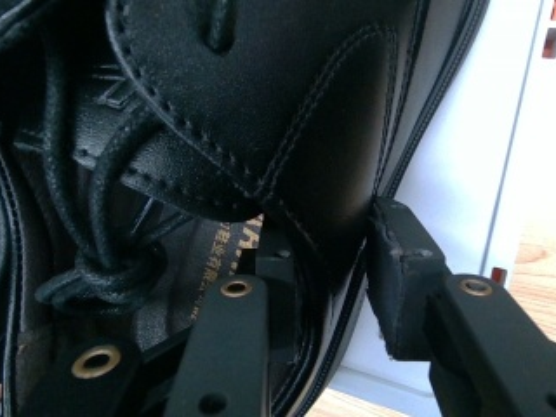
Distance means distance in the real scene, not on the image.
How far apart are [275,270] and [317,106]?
40 millimetres

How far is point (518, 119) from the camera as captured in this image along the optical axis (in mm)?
131

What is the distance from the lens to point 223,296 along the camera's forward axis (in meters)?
0.07

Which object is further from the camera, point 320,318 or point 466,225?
point 466,225

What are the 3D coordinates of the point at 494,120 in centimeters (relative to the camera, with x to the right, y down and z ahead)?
(8.1, -3.3, 13.5)

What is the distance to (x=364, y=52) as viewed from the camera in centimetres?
9.3

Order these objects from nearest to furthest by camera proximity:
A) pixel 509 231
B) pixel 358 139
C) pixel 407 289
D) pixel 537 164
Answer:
pixel 407 289
pixel 358 139
pixel 509 231
pixel 537 164

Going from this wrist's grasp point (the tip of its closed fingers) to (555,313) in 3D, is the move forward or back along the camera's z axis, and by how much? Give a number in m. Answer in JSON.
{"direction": "forward", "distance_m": 0.161}

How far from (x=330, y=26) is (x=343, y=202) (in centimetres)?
4.4

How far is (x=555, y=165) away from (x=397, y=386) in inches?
8.56

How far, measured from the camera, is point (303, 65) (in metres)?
0.09

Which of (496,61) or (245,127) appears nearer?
(245,127)

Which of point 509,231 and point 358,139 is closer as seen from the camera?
point 358,139

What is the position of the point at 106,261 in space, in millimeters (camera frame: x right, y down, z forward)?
(-42, 13, 95)

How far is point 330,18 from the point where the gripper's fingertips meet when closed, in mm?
57

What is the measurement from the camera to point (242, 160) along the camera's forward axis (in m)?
0.08

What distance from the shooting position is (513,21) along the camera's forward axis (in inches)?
5.10

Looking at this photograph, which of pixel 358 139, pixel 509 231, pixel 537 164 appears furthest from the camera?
pixel 537 164

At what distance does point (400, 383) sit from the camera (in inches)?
5.93

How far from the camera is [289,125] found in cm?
8.7

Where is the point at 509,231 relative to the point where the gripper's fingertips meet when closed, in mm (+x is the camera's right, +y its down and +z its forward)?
(69, 2, 21)

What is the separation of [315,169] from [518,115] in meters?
0.09

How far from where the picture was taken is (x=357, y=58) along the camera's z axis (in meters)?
0.09

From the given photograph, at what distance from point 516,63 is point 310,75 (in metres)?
0.09

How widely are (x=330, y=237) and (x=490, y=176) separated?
0.271 ft

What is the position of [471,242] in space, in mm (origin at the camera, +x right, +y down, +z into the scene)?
(75, 13, 140)

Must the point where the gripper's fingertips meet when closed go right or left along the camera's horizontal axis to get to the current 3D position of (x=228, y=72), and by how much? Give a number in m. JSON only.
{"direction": "left", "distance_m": 0.027}
